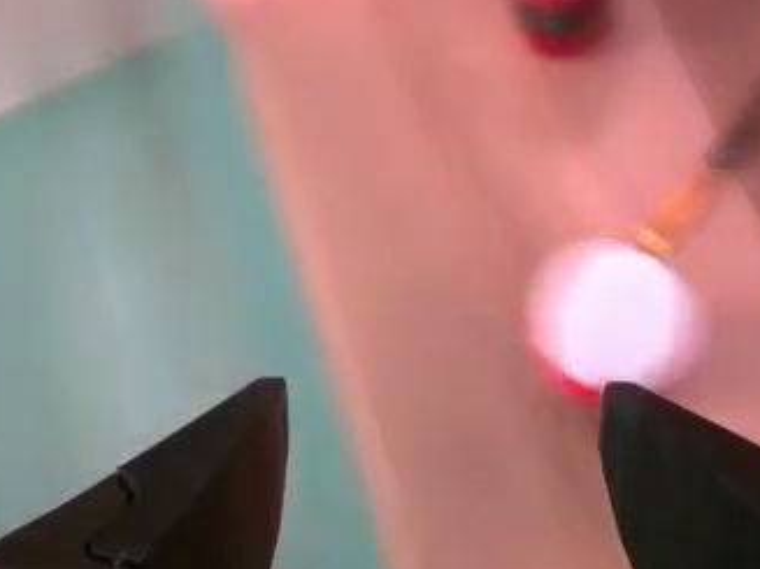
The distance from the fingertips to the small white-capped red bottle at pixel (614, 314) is 5 cm.
